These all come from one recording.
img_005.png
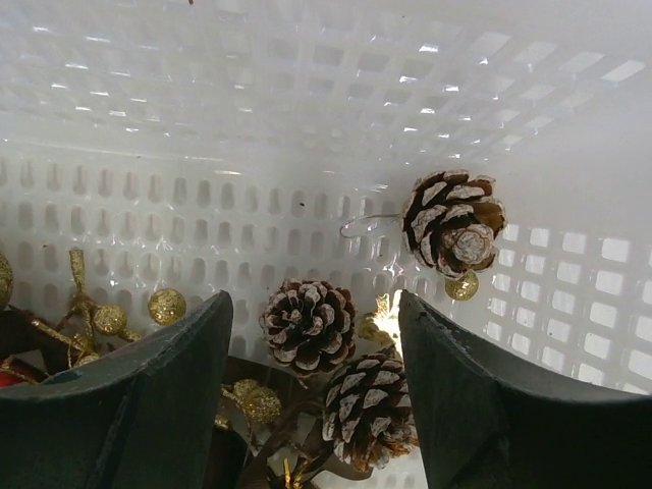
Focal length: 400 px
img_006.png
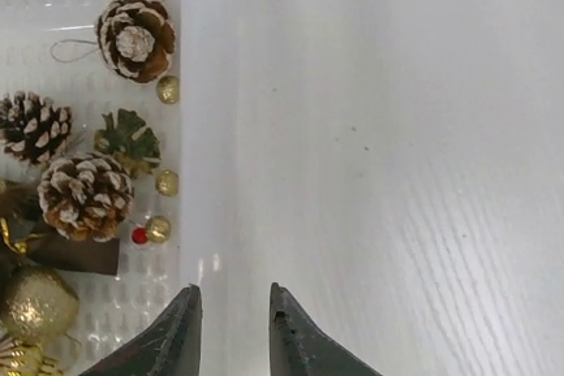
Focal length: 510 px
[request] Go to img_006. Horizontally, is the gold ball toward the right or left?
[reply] left
